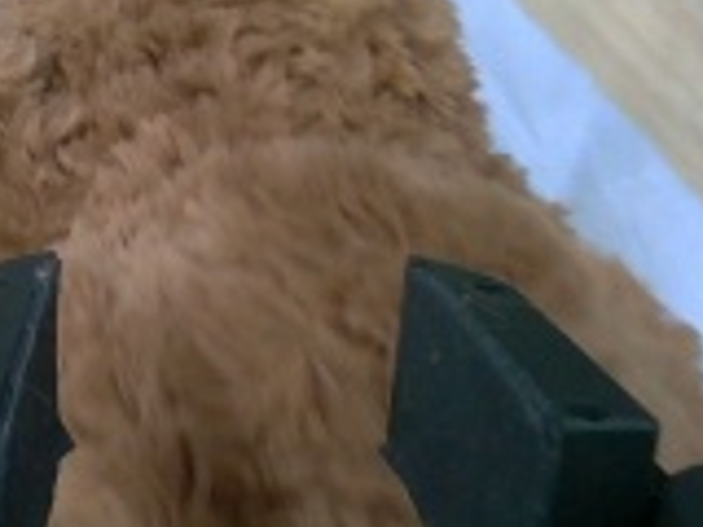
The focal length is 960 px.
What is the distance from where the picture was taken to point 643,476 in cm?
7.6

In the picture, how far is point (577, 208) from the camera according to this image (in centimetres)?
36.9

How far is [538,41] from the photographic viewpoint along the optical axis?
399mm

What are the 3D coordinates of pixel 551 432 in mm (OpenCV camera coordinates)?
(14, 12, 75)

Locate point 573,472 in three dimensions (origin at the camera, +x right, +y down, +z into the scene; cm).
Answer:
(1.6, 1.5, 7.5)

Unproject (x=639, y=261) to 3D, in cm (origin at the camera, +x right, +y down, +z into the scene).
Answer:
(9.7, -0.1, 36.3)

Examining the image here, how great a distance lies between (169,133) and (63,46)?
3.3cm

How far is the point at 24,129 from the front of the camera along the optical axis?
173mm

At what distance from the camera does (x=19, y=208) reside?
0.562 ft

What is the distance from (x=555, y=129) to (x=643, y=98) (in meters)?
0.04

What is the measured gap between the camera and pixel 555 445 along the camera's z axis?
0.07 metres

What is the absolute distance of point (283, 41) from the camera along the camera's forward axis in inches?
7.09

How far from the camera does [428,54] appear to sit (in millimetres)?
193

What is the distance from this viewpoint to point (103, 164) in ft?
0.56
